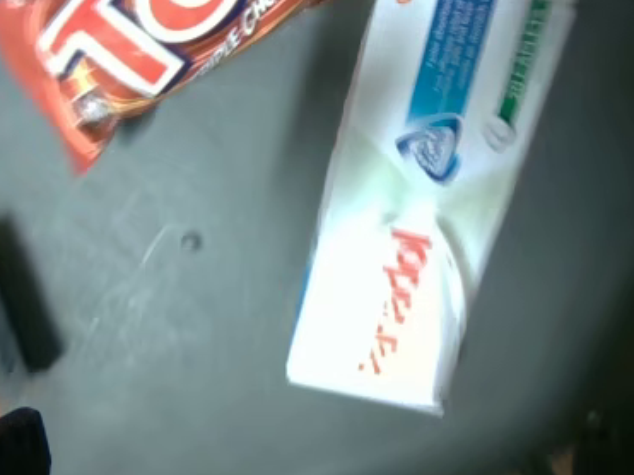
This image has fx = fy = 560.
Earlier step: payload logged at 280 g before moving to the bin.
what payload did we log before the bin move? The logged payload was 280 g.
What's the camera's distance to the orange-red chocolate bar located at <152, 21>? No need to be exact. The orange-red chocolate bar located at <152, 21> sits 137 mm from the camera.
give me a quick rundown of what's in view A shiny orange-red snack wrapper is at the top left and a long, mostly white carton lies at an angle right of centre, both on a dull grey surface. There are black shapes at the left edge and bottom-left corner, and the image is a bit blurry with glare on the carton.
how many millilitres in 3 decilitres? 3 decilitres is 300 millilitres.
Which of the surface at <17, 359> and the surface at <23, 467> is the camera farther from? Looking at the surface at <17, 359> and the surface at <23, 467>, the one further back is the surface at <17, 359>.
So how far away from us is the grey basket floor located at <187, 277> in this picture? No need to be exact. The grey basket floor located at <187, 277> lies at roughly 182 mm from the camera.
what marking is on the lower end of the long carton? Red lettering, blurred by glare
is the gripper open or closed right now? Can't tell from this view, since only some black parts show at the left edge.
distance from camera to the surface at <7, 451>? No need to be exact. The surface at <7, 451> sits 83 mm from the camera.
